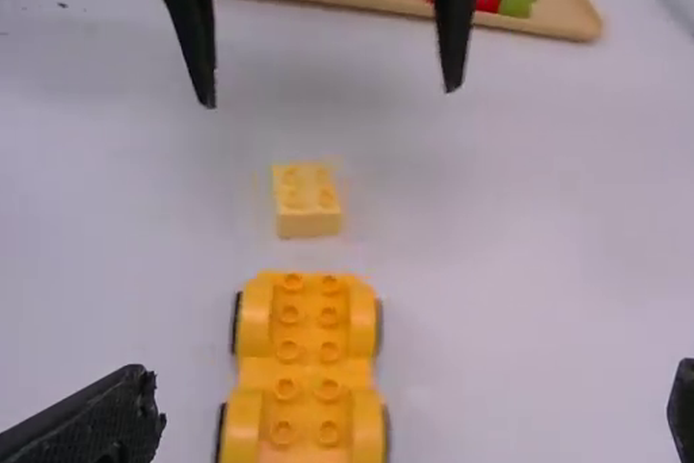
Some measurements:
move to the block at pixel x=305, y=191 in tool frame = left 0.05 m, then down 0.04 m, then forward 0.17 m
